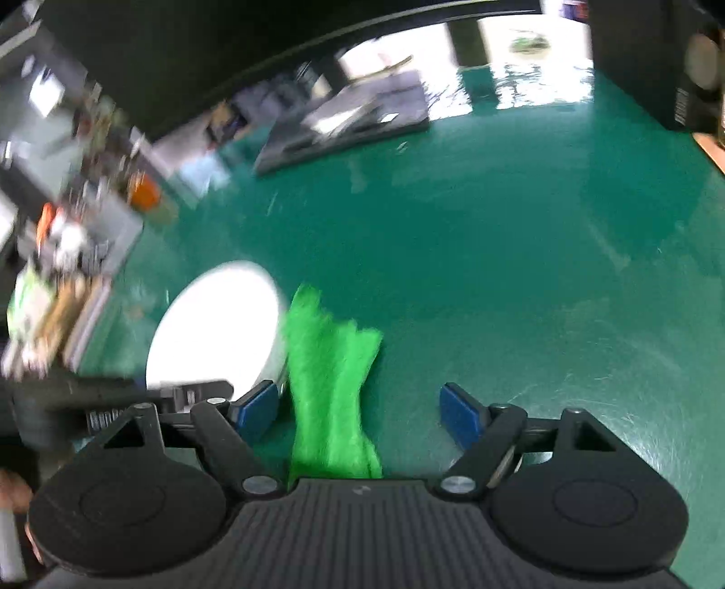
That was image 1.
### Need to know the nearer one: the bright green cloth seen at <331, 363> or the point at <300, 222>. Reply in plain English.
Looking at the bright green cloth seen at <331, 363> and the point at <300, 222>, the camera sits closer to the bright green cloth seen at <331, 363>.

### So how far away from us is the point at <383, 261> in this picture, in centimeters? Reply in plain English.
In camera coordinates, the point at <383, 261> has a depth of 24.4 centimetres.

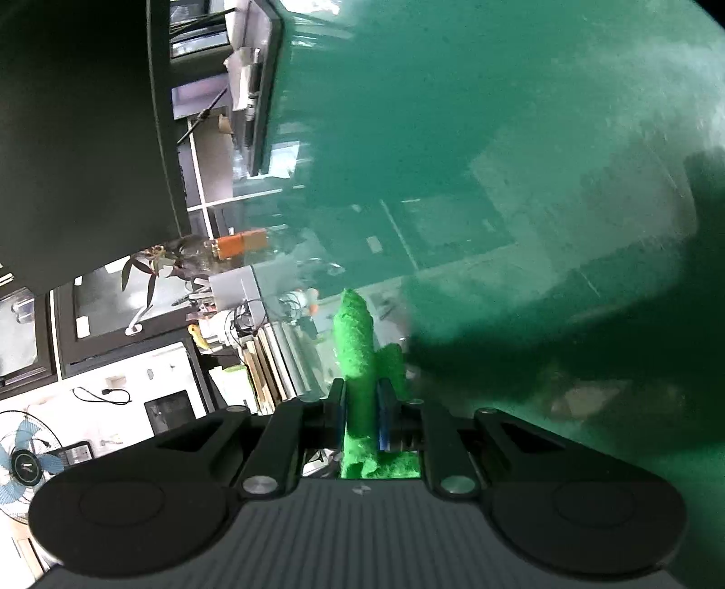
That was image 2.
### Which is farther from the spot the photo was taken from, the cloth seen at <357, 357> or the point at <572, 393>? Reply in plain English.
Of the cloth seen at <357, 357> and the point at <572, 393>, the one with the larger depth is the cloth seen at <357, 357>.

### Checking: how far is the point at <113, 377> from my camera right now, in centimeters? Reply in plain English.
The distance from the camera to the point at <113, 377> comes out to 108.8 centimetres.

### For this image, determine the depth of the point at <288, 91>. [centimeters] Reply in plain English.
From the viewpoint of this photo, the point at <288, 91> is 25.7 centimetres away.

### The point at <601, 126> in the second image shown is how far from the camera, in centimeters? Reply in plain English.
The point at <601, 126> in the second image shown sits 6.8 centimetres from the camera.

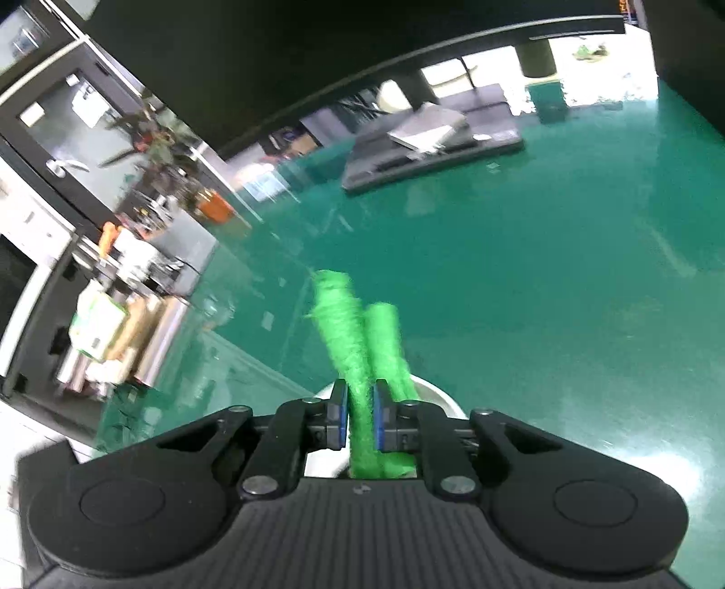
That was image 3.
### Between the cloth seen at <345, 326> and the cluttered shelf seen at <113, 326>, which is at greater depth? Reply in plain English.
Between the cloth seen at <345, 326> and the cluttered shelf seen at <113, 326>, the one lying at greater depth is the cluttered shelf.

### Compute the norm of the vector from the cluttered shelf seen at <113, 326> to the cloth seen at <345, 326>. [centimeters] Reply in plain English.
The distance separating the cluttered shelf seen at <113, 326> and the cloth seen at <345, 326> is roughly 46.6 centimetres.

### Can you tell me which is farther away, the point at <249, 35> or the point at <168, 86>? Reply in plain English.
Measured from the camera, the farther of the point at <249, 35> and the point at <168, 86> is the point at <168, 86>.

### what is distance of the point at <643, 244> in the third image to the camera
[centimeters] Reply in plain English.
The point at <643, 244> in the third image has a depth from the camera of 18.3 centimetres.

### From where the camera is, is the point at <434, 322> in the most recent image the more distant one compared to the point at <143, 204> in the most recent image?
nope

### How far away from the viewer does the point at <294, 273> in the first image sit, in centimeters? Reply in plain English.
From where the picture was taken, the point at <294, 273> in the first image is about 27.5 centimetres away.

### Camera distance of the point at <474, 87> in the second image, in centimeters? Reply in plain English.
The range from the camera to the point at <474, 87> in the second image is 10.3 centimetres.

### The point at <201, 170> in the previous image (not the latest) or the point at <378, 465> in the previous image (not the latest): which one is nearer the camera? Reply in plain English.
Looking at the point at <201, 170> in the previous image (not the latest) and the point at <378, 465> in the previous image (not the latest), what sits nearer the lens is the point at <378, 465> in the previous image (not the latest).

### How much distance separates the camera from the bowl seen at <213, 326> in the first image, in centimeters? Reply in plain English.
The bowl seen at <213, 326> in the first image sits 20.1 centimetres from the camera.

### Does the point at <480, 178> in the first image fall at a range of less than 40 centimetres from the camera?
yep

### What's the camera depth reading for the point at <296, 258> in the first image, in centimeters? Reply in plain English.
The distance between the lens and the point at <296, 258> in the first image is 28.3 centimetres.

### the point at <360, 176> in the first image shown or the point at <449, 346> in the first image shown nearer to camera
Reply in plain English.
Depth-wise, of the point at <360, 176> in the first image shown and the point at <449, 346> in the first image shown, the nearer is the point at <449, 346> in the first image shown.

